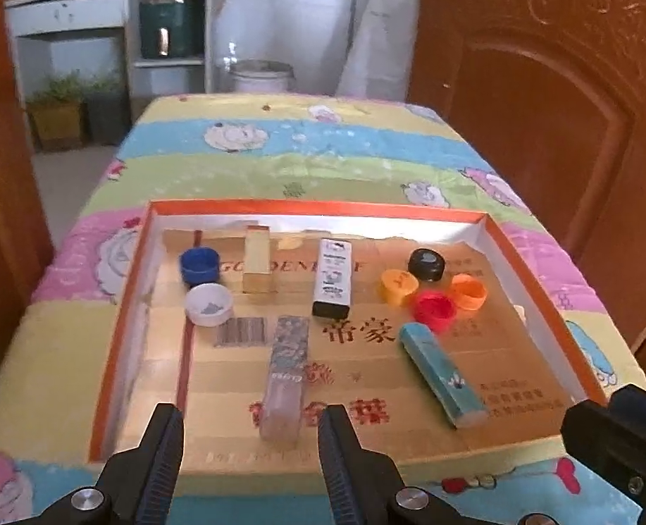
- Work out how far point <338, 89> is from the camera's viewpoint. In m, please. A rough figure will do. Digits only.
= 1.66
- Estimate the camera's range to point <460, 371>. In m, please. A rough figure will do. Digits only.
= 0.27
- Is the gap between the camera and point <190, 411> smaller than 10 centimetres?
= no
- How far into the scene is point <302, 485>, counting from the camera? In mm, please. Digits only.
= 184
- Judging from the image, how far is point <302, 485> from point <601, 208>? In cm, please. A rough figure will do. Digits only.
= 70
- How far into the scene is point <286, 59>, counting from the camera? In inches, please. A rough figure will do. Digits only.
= 80
